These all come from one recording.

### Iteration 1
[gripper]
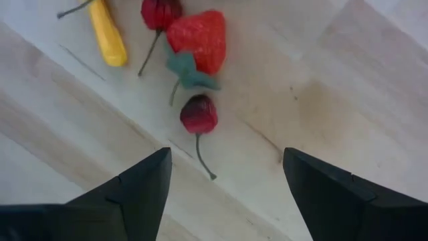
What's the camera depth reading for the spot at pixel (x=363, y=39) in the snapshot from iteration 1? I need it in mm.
115

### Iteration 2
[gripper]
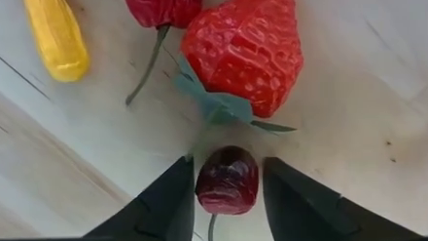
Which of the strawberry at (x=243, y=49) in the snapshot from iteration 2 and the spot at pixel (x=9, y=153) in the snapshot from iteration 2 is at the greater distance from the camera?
spot at pixel (x=9, y=153) in the snapshot from iteration 2
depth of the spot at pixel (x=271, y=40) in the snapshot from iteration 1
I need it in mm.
122

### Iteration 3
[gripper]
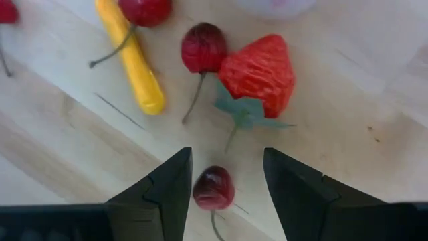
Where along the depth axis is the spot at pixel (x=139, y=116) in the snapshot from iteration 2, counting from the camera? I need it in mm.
109
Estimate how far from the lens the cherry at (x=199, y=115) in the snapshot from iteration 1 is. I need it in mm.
121
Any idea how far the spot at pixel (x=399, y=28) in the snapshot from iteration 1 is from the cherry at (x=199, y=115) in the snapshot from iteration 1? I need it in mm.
113
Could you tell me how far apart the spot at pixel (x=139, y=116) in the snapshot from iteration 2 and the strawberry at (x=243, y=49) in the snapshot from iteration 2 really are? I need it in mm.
53
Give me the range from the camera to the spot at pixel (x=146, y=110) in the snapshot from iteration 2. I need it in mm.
108
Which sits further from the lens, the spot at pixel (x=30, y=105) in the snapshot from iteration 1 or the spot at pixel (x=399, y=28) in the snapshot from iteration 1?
spot at pixel (x=30, y=105) in the snapshot from iteration 1
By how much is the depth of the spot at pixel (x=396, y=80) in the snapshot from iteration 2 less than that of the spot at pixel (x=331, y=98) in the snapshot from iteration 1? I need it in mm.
28
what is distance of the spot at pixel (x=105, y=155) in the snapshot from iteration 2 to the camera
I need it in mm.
116
